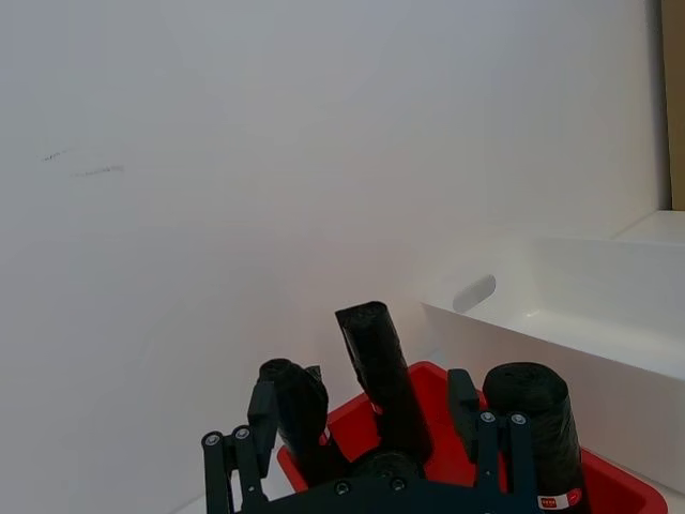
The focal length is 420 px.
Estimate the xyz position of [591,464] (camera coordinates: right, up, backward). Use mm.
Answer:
(169, -146, -286)

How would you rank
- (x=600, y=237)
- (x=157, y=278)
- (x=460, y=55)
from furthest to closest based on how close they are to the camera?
(x=600, y=237) → (x=460, y=55) → (x=157, y=278)

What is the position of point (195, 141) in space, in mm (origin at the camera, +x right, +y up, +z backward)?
(-147, 108, -416)

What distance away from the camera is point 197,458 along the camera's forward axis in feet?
1.488

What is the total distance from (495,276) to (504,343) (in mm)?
194

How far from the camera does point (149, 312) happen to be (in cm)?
41.6

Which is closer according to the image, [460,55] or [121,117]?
[121,117]

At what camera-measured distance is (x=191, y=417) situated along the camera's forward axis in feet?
1.461

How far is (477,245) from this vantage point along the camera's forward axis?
0.599 meters

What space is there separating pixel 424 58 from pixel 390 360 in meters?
0.367

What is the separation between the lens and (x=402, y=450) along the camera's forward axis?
1.303ft

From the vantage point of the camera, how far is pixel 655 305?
45.0 cm

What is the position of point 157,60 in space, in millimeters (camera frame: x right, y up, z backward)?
(-175, 178, -392)

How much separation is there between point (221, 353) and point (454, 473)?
262mm

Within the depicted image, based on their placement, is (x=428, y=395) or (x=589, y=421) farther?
(x=428, y=395)

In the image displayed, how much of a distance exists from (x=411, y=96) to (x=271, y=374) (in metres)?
0.367

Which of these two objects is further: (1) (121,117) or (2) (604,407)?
(1) (121,117)

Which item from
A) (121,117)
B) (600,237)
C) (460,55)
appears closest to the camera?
(121,117)

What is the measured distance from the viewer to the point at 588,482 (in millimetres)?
288

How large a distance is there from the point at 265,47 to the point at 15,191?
0.874ft

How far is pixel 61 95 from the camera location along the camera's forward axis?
0.363 meters

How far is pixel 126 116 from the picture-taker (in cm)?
38.7

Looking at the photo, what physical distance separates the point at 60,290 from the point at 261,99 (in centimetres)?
26.6
